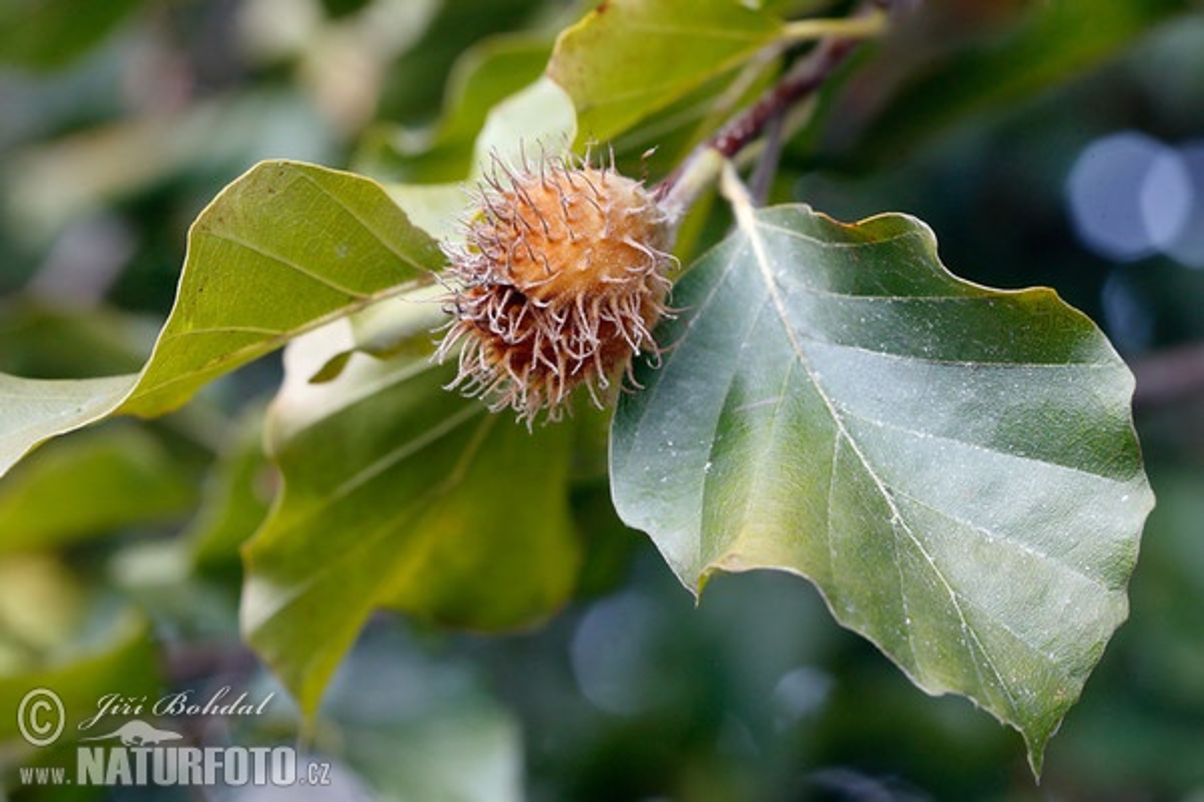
[request] Tell me the distance from the viewpoint to the green leaf at pixel (893, 454). (Unit: mm)
[reply] 193 millimeters
[request] Is the green leaf at pixel (893, 454) more than 73 millimeters wide, edge to edge?
[reply] no
[request] Please work out how wide the spiky seed pod at pixel (554, 285) is. (Unit: mm)
[reply] 21 millimeters
[request] How far is it from the spiky seed pod at pixel (554, 285) over to the green leaf at pixel (893, 454) (mm)?
[reply] 38 millimeters
[request] distance from camera to the spiky seed pod at pixel (554, 285) (mm)?
[reply] 199 millimeters
